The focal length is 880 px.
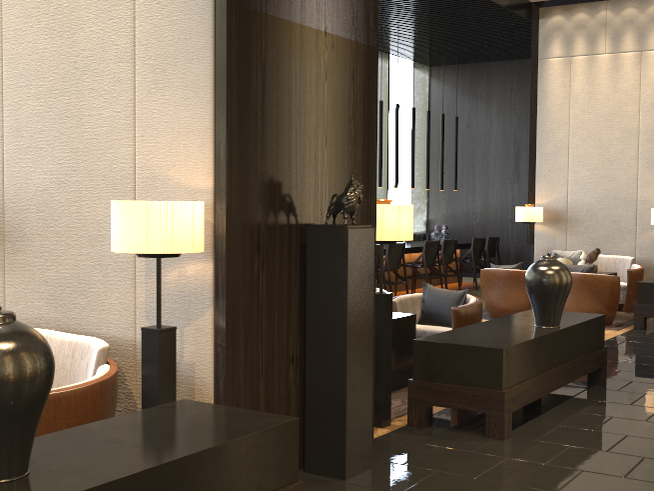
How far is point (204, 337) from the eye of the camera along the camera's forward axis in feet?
13.1

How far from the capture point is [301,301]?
4.34 metres

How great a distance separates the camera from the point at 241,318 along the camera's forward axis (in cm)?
397

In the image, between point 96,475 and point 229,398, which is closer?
point 96,475

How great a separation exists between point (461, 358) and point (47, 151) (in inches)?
98.2

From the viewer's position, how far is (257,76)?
4.01 metres

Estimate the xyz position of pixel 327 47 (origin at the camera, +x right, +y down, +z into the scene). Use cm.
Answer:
(1, -99, 446)

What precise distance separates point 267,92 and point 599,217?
8.75 meters

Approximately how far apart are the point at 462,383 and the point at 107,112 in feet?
7.97

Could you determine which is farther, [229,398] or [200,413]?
[229,398]

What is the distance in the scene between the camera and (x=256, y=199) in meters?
4.03

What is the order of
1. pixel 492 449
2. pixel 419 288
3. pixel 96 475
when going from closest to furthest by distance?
pixel 96 475 < pixel 492 449 < pixel 419 288

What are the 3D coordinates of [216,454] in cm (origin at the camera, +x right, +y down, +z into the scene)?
(-36, 68, 292)

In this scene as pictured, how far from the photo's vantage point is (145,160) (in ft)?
13.6

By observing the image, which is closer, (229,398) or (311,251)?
(229,398)

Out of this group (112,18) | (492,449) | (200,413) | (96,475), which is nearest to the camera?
(96,475)

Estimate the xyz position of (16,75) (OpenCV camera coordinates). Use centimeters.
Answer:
(-159, -87, 465)

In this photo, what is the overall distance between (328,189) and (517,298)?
19.6 ft

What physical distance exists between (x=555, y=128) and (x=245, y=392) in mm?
9180

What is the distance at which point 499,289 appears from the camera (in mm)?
10044

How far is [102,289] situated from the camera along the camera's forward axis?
435cm

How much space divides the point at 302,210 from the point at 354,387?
2.93 feet

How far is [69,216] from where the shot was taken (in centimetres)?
446
